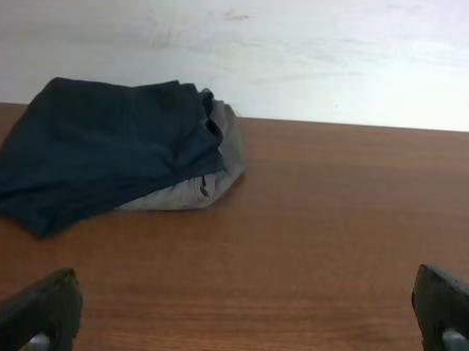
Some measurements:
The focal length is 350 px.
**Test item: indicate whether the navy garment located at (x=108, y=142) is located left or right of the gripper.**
Left

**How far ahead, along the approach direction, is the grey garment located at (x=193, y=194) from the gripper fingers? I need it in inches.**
9.7 in

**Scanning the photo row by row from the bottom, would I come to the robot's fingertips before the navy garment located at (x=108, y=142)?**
Yes

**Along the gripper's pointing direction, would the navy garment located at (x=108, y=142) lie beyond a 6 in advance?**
Yes

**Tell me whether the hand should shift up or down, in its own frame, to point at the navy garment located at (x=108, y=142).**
Down

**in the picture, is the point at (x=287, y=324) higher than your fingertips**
No

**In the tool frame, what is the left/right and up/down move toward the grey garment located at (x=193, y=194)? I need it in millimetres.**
60 mm left, then 119 mm down

